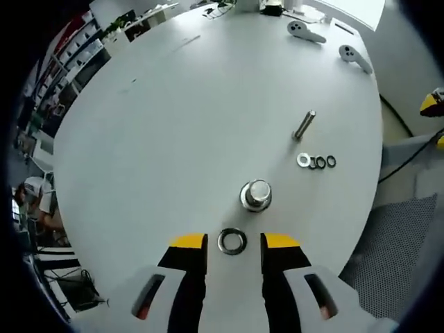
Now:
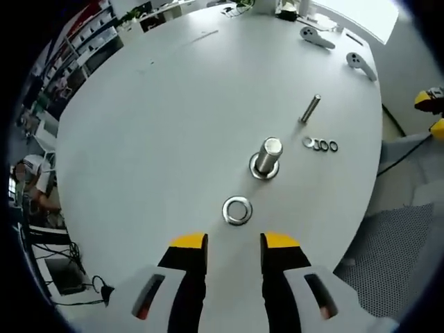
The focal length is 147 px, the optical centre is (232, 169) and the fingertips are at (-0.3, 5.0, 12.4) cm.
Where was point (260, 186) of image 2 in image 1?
[253, 216]
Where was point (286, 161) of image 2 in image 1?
[281, 182]
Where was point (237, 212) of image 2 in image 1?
[232, 243]
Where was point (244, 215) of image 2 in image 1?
[239, 245]
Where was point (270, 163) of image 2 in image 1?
[260, 202]
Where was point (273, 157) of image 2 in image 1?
[262, 200]
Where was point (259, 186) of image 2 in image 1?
[252, 217]
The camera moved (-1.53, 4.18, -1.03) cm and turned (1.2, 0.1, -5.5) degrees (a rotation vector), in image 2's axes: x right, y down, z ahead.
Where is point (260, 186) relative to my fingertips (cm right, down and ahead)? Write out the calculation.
In image 1: (253, 216)
Lens distortion: small
With the camera's turn undone = (253, 216) rotated by (-1.2, -0.1, 5.5) degrees = (248, 221)
Disparity in y = 221 − 186 = 35 px
Pixels from centre = 221 − 169 = 52 px
Depth = (focal length × move down − pixels from centre × move ahead) ÷ disparity = (147 × 4.18 − 52 × (-1.03)) ÷ 35 = (614.46 − (-53.56)) ÷ 35 = 668.02 ÷ 35 = 19.1 cm
Right of the camera ≈ 3.8 cm
Down from the camera ≈ 2.3 cm
From the fingertips = (right, down, depth) − fingertips = (3.8, 2.3, 19.1) − (-0.3, 5.0, 12.4) = (4.1, -2.7, 6.7) cm
Is that point where the fingertips would close? no
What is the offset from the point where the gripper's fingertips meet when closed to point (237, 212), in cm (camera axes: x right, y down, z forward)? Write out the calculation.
In image 1: (232, 243)
Lens distortion: too large to triangulate
Depth ≈ 17.4 cm
Right of the camera ≈ 0.7 cm
Down from the camera ≈ 5.2 cm
From the fingertips = (right, down, depth) − fingertips = (0.7, 5.2, 17.4) − (-0.3, 5.0, 12.4) = (1.0, 0.2, 5.0) cm
Is that point where the fingertips would close? no
